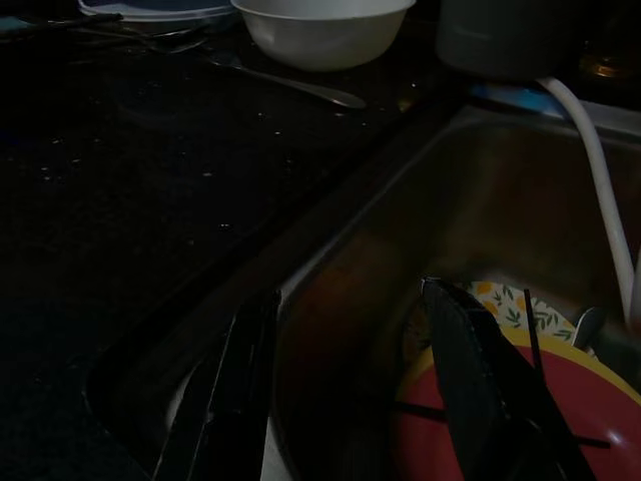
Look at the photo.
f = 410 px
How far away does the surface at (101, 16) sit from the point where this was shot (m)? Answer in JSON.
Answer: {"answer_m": 0.434}
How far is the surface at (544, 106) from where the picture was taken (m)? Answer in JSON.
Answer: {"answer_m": 0.352}
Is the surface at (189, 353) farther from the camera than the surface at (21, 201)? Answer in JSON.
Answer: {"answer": false}
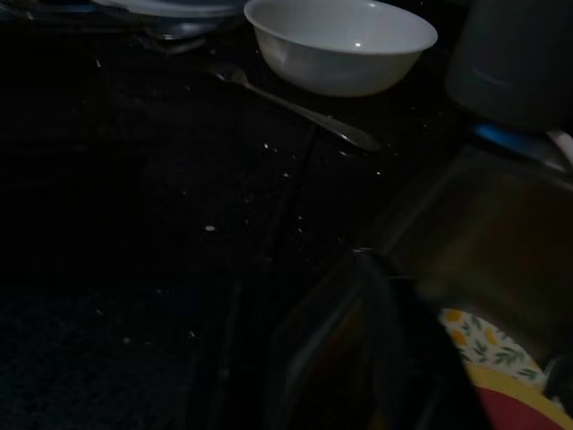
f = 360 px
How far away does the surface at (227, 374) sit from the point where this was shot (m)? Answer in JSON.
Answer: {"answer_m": 0.068}
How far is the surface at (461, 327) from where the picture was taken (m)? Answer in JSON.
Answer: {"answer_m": 0.381}
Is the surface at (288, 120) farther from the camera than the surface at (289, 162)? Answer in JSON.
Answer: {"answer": true}
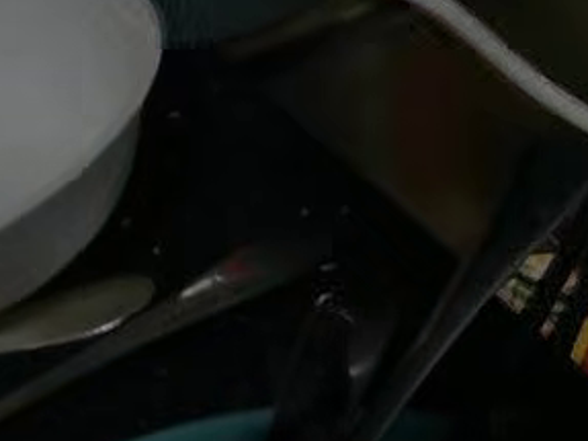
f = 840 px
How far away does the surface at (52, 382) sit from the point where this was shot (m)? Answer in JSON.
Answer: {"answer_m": 0.213}
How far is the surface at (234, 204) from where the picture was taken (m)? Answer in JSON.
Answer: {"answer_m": 0.262}
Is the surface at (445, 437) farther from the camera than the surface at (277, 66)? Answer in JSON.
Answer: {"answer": false}
